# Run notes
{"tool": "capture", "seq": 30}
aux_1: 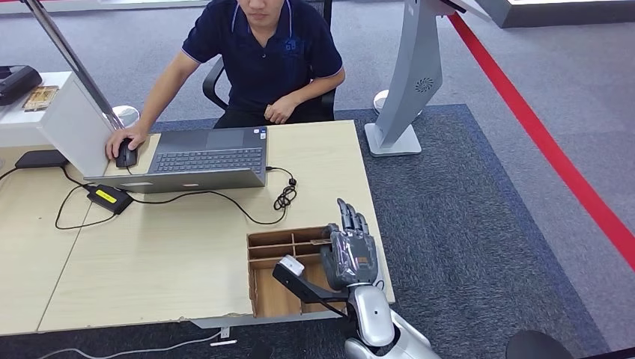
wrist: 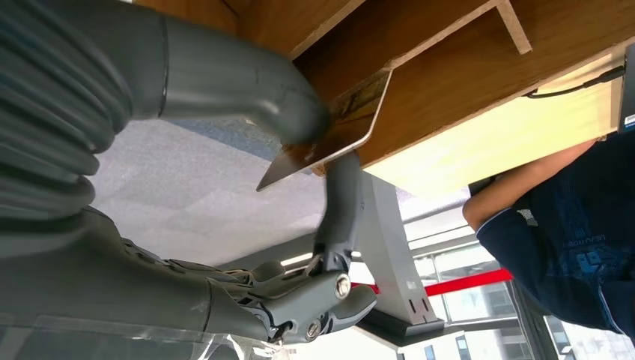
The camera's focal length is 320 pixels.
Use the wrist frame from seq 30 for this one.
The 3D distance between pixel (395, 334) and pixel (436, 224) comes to 3.16 m.
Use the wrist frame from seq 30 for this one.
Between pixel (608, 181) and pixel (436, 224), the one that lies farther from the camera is pixel (436, 224).
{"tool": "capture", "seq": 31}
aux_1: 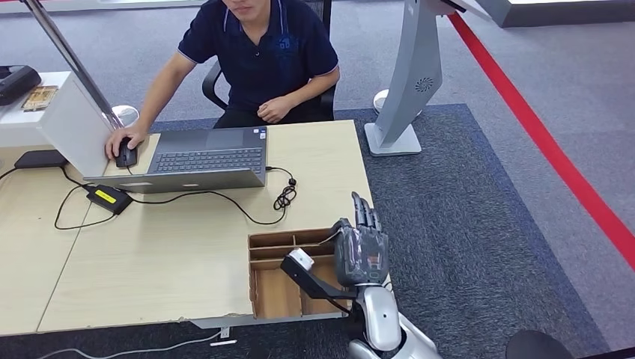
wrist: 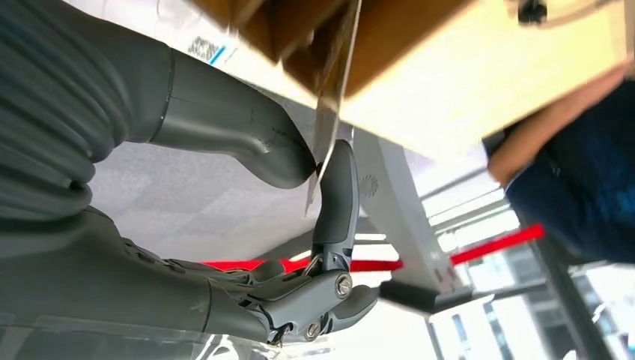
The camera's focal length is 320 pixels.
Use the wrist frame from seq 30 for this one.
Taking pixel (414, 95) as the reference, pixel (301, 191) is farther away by 2.61 m.
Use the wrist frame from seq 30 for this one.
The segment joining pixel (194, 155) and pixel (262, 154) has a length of 0.42 m.
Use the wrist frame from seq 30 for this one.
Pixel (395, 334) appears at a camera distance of 1.07 m.
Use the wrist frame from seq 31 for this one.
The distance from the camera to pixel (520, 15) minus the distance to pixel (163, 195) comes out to -2.10 m.
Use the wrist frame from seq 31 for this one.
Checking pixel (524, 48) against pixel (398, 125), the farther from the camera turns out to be pixel (398, 125).
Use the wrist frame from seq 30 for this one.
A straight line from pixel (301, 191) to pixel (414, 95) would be 2.62 m long.
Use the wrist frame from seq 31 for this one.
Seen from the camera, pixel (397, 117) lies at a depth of 0.46 m.
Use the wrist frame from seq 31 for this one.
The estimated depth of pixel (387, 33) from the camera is 0.15 m.
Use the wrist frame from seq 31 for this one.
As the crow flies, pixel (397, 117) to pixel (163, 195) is 2.33 m.
